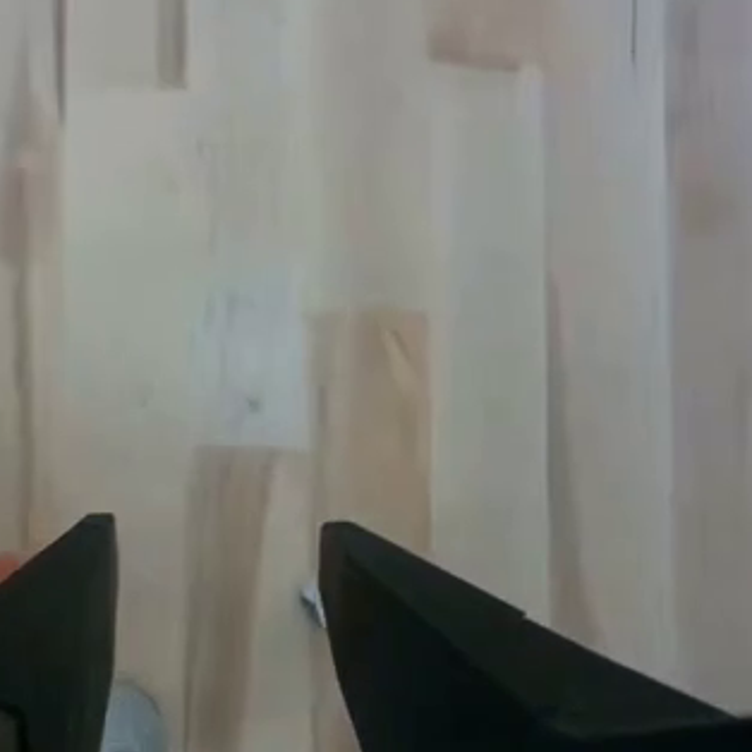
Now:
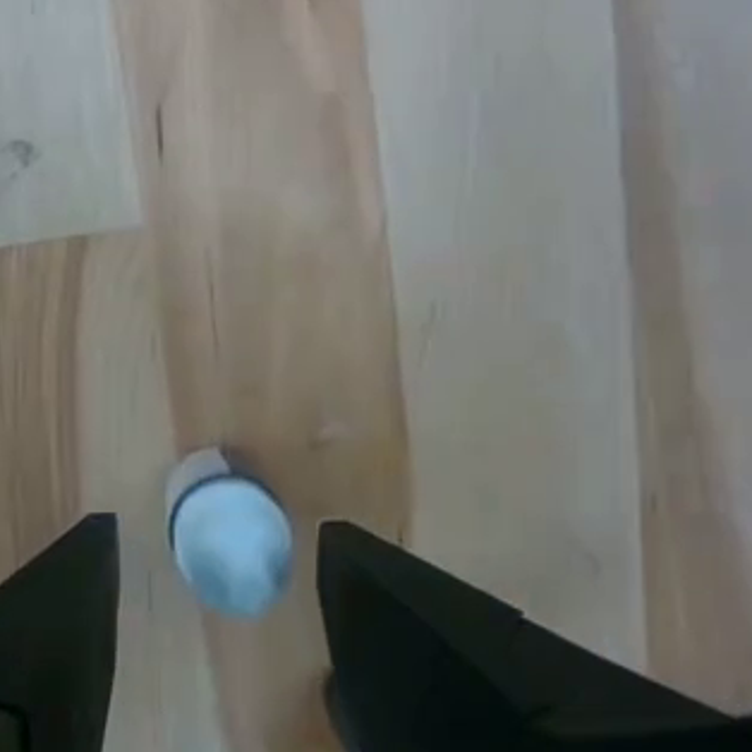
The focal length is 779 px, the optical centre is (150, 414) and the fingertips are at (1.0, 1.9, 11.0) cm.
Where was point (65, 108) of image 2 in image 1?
[277, 387]
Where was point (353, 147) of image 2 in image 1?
[417, 425]
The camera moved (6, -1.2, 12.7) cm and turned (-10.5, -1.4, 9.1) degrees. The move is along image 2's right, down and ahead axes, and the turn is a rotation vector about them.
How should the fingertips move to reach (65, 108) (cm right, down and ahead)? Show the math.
Same point in image 1: (277, 387)
Lens distortion: small
With the camera's turn undone = (277, 387) rotated by (10.5, 1.4, -9.1) degrees = (283, 220)
Shift in x = 283 - 65 = 218 px
Pixels from centre = 283 - 150 = 133 px
Depth = (focal length * move right - pixels from centre * move ahead) / shift = (779 * 6 - 133 * 12.7) / 218 = (4674 - 1689.1) / 218 = 2984.9 / 218 = 13.7 cm
Right of the camera = (x - centre x) * depth / focal length = (65 - 150) * 13.7 / 779 = -1.5 cm
Down from the camera = (y - centre y) * depth / focal length = (108 - 414) * 13.7 / 779 = -5.4 cm
From the fingertips = (right, down, depth) - fingertips = (-1.5, -5.4, 13.7) - (1.0, 1.9, 11.0) = (-2.5, -7.3, 2.7) cm
Is that point where the fingertips would close? no
